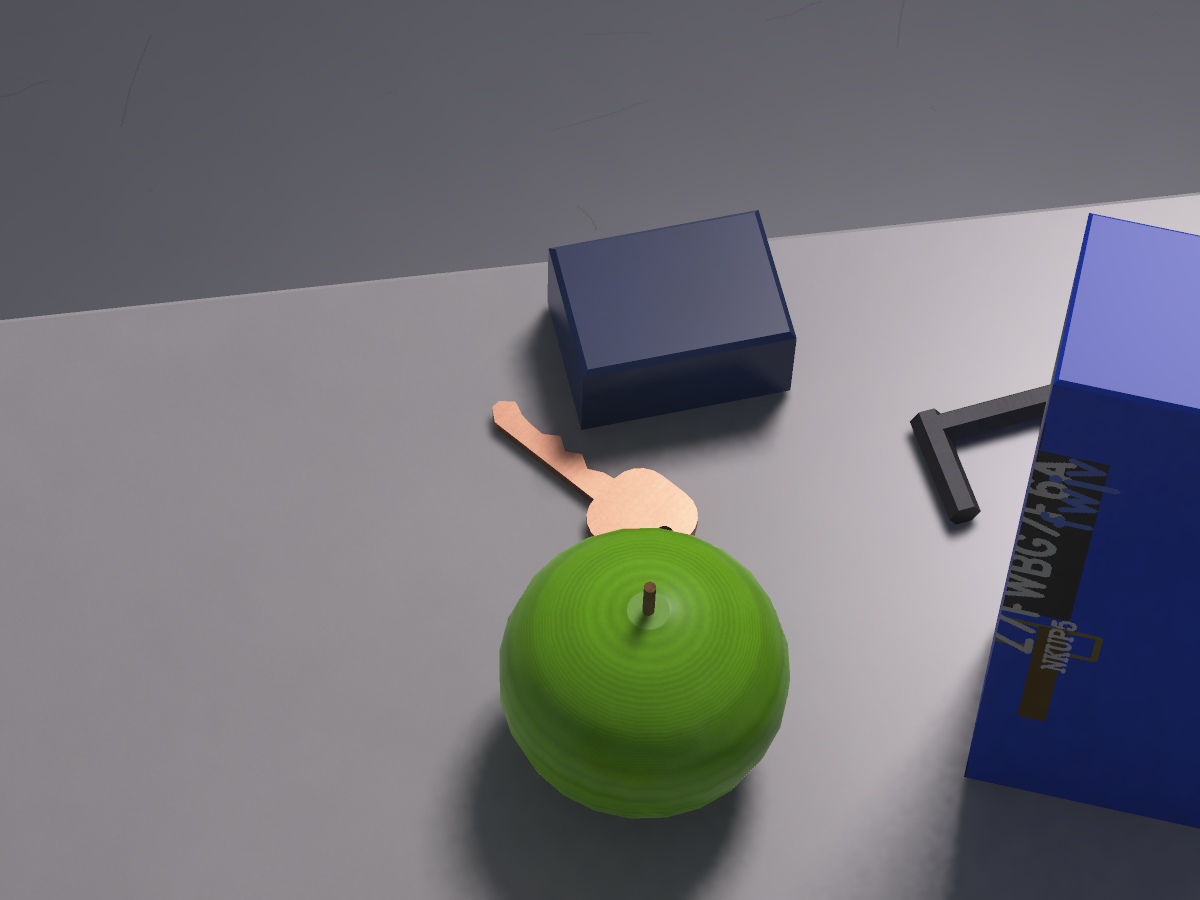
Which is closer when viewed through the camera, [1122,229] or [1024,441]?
[1122,229]

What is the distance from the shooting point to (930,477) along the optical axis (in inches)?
37.11

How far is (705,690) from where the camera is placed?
858 millimetres

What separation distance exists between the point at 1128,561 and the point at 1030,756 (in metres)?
0.09

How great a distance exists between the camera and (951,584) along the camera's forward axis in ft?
3.05

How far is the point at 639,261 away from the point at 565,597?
10.4cm

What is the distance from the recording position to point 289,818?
89.8cm

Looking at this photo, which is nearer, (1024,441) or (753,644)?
(753,644)

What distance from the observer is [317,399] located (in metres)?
0.95

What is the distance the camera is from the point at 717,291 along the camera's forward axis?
0.94m

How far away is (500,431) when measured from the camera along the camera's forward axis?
3.100ft

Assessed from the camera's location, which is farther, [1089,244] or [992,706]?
[992,706]

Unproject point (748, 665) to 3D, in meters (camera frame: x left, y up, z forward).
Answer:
(-0.030, -0.044, 0.864)

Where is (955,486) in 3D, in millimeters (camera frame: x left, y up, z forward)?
(-79, -8, 934)

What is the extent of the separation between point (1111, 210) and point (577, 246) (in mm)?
130

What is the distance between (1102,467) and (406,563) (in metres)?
0.20

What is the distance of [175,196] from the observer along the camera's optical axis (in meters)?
1.79

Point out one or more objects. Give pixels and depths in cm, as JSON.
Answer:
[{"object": "key", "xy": [604, 492], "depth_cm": 93.5}]
